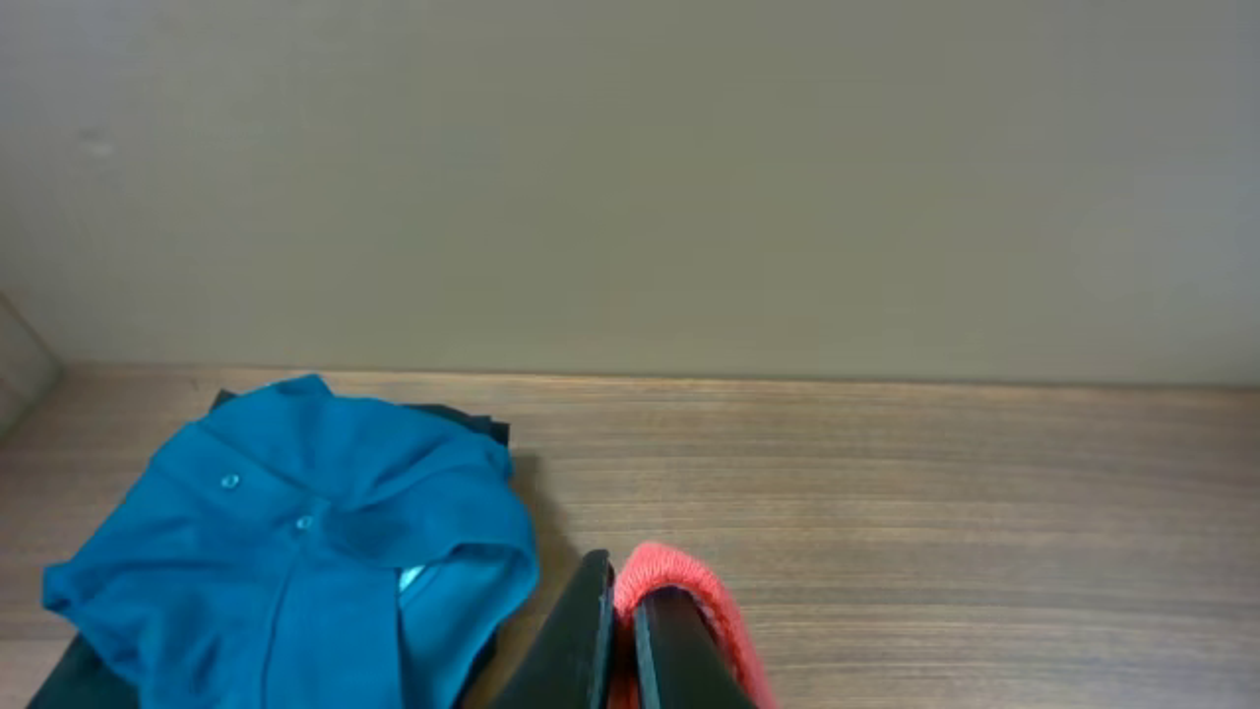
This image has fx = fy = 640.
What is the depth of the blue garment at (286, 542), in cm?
40.8
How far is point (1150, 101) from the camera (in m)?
0.434
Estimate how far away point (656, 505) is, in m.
0.538
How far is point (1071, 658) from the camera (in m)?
0.449
